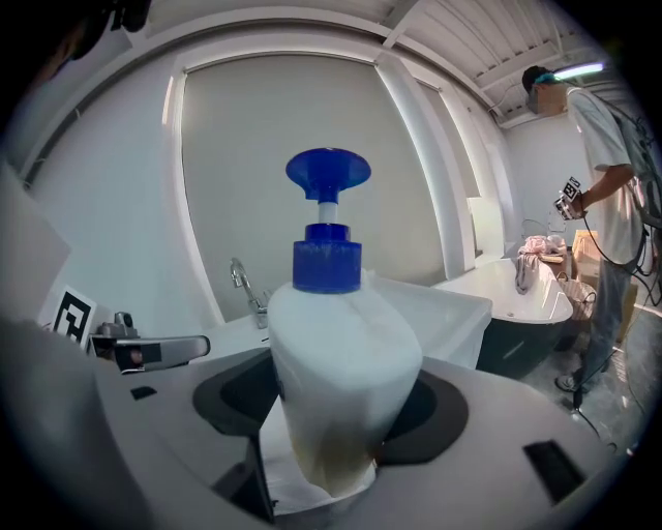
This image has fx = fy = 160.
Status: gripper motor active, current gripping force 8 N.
More than 50 centimetres between the camera and the spot at pixel column 387, row 231? Reply YES or NO.
YES.
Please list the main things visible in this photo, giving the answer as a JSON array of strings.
["pump bottle", "faucet", "sink", "bathtub", "cloth", "person", "ceiling light", "window blind", "black-and-white marker"]
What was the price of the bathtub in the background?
The photo cannot show its price.
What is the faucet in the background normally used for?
A faucet is normally used to control and dispense running water.
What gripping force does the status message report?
8 N.
How much farther off is the spot at pixel column 288, row 140 than the bottle at column 341, row 373?
64.4 centimetres.
